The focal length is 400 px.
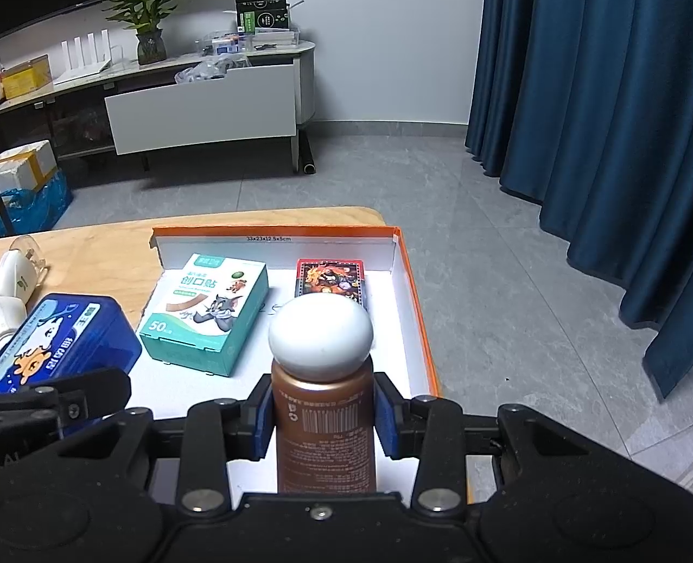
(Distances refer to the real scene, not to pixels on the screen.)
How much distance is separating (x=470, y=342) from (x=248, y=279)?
64.6cm

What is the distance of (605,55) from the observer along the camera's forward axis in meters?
0.801

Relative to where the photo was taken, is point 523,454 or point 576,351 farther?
point 576,351

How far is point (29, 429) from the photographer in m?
0.075

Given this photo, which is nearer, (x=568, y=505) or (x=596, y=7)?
(x=568, y=505)

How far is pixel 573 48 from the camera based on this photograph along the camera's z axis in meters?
0.960

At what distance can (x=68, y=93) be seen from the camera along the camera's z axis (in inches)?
42.47

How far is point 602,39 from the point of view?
784mm

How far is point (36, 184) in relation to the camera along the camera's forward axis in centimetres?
104.9

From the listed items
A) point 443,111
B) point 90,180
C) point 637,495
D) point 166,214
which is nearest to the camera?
point 637,495

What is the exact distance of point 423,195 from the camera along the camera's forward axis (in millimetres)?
1332

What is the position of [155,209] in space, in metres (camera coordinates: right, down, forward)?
(-0.626, -0.241, 1.219)

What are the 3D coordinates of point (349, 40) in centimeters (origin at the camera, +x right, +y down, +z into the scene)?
(2.4, -97.4, 143.9)

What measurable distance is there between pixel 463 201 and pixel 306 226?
1084 mm

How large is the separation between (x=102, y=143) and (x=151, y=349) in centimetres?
134.0

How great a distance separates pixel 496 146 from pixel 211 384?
144.6 cm

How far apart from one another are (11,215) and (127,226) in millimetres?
984

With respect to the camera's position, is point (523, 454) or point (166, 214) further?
point (166, 214)

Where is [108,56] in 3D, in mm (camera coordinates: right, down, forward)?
(-932, -909, 1227)

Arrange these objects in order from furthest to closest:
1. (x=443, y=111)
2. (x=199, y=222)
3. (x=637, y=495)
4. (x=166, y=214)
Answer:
(x=443, y=111) > (x=166, y=214) > (x=199, y=222) > (x=637, y=495)

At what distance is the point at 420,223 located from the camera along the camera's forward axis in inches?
47.13

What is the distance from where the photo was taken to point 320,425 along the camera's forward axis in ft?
0.364

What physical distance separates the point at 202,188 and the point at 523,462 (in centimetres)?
140.6
